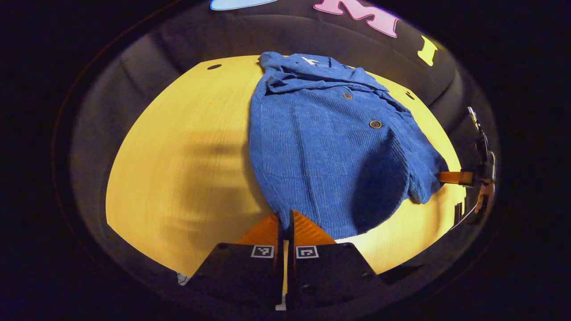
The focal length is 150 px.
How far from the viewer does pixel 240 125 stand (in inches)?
8.32

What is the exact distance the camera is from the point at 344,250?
0.221 feet

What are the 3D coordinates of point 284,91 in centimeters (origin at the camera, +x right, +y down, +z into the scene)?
(-0.1, -16.3, 24.1)

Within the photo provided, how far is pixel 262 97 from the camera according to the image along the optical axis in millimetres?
237

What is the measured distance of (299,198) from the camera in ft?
0.51

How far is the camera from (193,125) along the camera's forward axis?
212mm

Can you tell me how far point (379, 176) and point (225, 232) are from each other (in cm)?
20.1

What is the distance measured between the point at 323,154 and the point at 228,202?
0.458 ft

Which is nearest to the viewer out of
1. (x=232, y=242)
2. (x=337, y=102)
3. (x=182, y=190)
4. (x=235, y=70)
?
(x=232, y=242)

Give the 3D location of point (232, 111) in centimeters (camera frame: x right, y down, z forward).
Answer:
(-9.6, -11.0, 22.7)

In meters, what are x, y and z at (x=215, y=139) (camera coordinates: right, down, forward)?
(-0.108, -0.046, 0.198)

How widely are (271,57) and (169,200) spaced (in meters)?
0.45

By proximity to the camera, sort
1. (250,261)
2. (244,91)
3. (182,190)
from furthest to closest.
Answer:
(244,91) → (182,190) → (250,261)

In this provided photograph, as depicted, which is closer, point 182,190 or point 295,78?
point 182,190

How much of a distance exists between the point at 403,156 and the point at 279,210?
151 mm

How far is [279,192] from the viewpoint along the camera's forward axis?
15.4cm

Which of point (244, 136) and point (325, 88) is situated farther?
point (325, 88)

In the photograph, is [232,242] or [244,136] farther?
[244,136]

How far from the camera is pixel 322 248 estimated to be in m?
0.07

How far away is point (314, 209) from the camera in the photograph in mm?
150

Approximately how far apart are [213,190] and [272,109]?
0.17 metres

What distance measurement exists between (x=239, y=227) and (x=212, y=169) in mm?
93

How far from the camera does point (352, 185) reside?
0.547 ft
